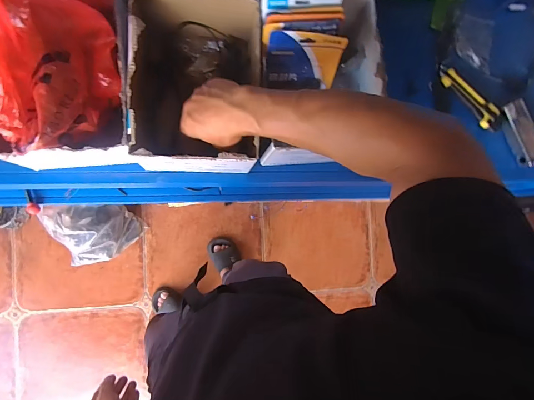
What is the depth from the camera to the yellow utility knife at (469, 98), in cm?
57.7
